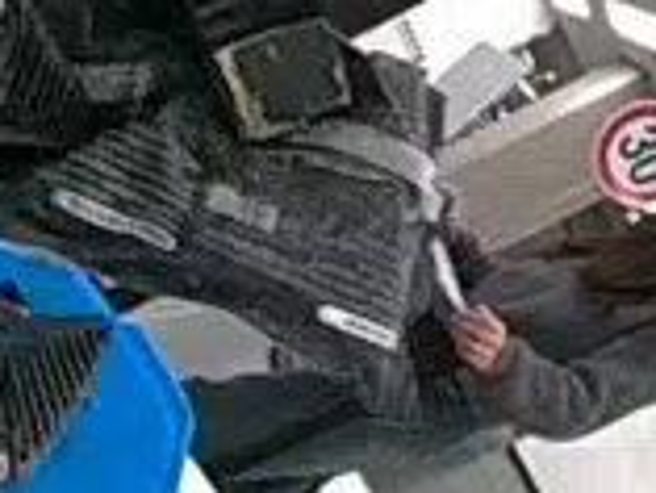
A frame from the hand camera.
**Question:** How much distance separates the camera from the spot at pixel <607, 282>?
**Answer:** 155.3 centimeters

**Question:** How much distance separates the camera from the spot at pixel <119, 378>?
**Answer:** 56.8 centimeters

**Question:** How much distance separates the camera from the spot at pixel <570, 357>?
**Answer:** 148.1 centimeters

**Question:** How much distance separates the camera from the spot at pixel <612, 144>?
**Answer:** 378.2 centimeters

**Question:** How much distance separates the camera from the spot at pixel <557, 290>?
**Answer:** 158.3 centimeters

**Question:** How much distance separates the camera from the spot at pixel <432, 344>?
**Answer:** 136.5 centimeters

